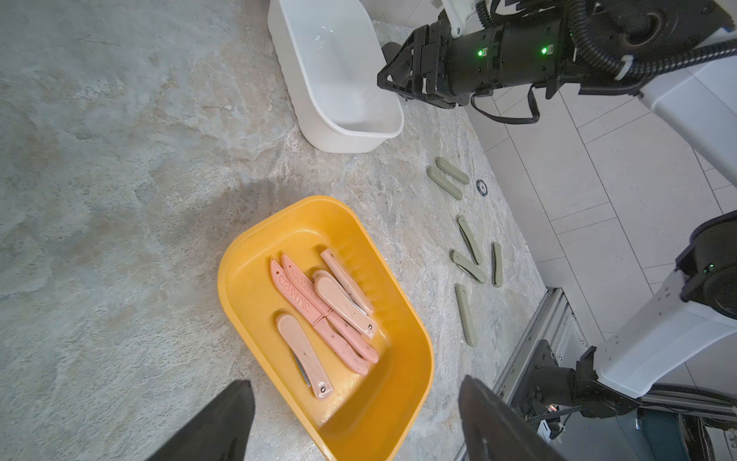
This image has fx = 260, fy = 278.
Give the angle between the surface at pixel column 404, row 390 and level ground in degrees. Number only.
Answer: 78
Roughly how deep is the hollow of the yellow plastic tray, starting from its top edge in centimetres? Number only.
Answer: 6.1
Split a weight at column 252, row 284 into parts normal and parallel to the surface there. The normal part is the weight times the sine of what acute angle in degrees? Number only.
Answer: 87
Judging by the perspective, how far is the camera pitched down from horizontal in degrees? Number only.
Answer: 50
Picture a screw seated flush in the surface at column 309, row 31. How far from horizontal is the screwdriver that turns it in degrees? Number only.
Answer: 89
